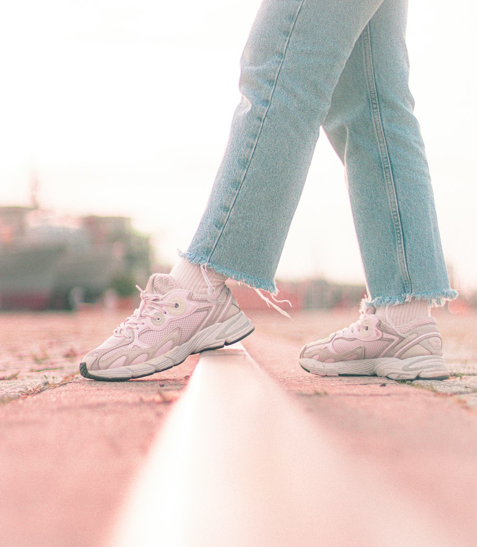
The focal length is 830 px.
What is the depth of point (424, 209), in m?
1.365
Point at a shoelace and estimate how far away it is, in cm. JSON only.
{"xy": [142, 312], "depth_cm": 133.2}
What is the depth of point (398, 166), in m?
1.370
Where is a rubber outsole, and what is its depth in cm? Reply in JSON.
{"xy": [106, 379], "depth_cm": 130.3}
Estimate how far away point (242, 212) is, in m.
1.244
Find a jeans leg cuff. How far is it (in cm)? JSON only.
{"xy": [232, 273], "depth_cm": 125.9}
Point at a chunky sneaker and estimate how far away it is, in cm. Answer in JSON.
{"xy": [166, 331], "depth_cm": 131.2}
